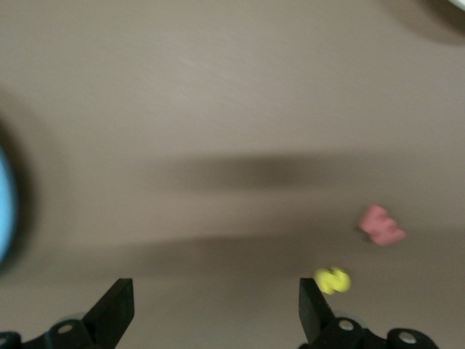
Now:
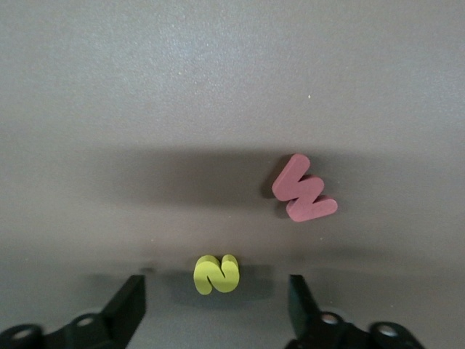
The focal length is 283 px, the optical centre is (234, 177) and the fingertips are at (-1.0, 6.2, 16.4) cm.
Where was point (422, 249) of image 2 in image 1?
out of view
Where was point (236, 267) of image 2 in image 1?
[346, 277]
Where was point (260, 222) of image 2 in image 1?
[354, 245]
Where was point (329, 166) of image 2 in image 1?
[395, 210]
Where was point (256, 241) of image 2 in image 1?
[353, 257]
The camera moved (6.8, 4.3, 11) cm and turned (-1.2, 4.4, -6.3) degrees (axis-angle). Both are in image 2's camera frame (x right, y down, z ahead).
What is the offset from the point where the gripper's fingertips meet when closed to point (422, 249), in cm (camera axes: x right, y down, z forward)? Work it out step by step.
Match in image 1: out of view, so can't triangulate
Depth ≈ 16.0 cm
Right of the camera ≈ 10.8 cm
Down from the camera ≈ 4.1 cm
Offset = (right, down, depth) − fingertips = (10.8, 4.1, 16.0) − (-1.0, 6.2, 16.4) = (11.8, -2.1, -0.4) cm
Would the fingertips close on that exact spot? no
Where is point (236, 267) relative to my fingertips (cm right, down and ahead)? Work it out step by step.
Match in image 1: (346, 277)
Lens distortion: small
With the camera's turn undone = (346, 277) rotated by (1.2, -4.4, 6.3) degrees = (310, 278)
Parallax in x = 310 − 236 = 74 px
Pixels from centre = 310 − 234 = 76 px
Depth = (focal length × move right − pixels from centre × move ahead) ÷ parallax = (283 × 6.8 − 76 × 11) ÷ 74 = (1924.4 − 836) ÷ 74 = 1088.4 ÷ 74 = 14.7 cm
Right of the camera = (x − centre x) × depth ÷ focal length = (236 − 234) × 14.7 ÷ 283 = 0.1 cm
Down from the camera = (y − centre y) × depth ÷ focal length = (267 − 177) × 14.7 ÷ 283 = 4.7 cm
Offset = (right, down, depth) − fingertips = (0.1, 4.7, 14.7) − (-1.0, 6.2, 16.4) = (1.1, -1.5, -1.7) cm
Would the fingertips close on that exact spot? maybe
